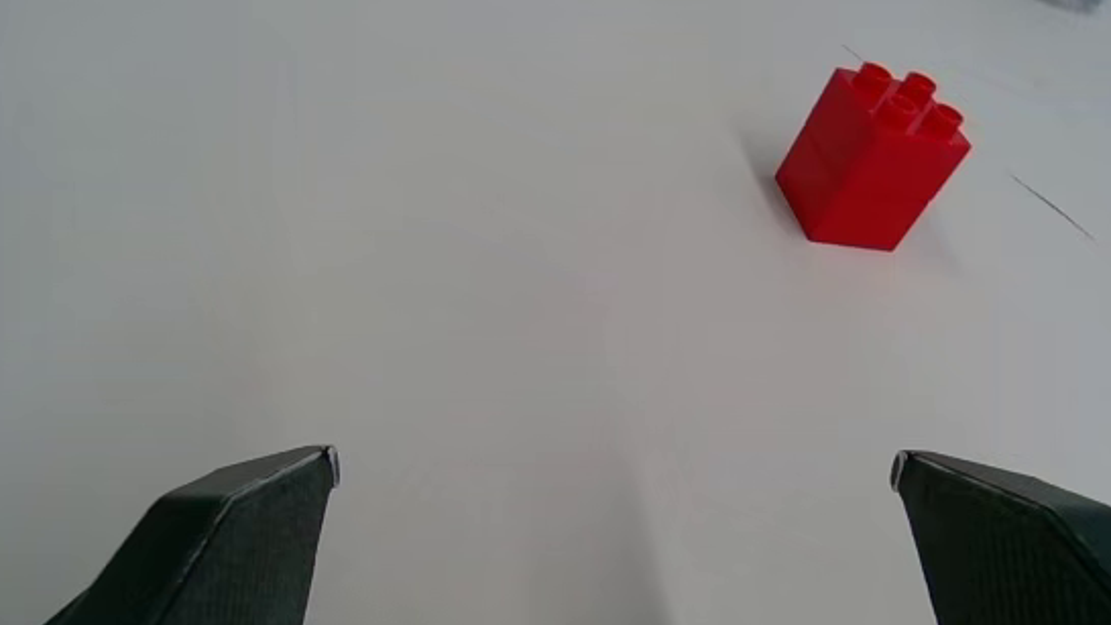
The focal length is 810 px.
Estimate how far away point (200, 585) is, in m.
0.065
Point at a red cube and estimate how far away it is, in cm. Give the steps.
Position in the image: (873, 157)
Opposite edges: (806, 121), (934, 196)
Size in the image = sqrt((934 - 806)**2 + (196 - 121)**2) = 148 px
True size ~ 4.3 cm
Depth = focal length * true size / size in the image = 810 * 4.3 / 148 = 23.5 cm
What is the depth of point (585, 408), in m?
0.168
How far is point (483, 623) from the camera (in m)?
0.130
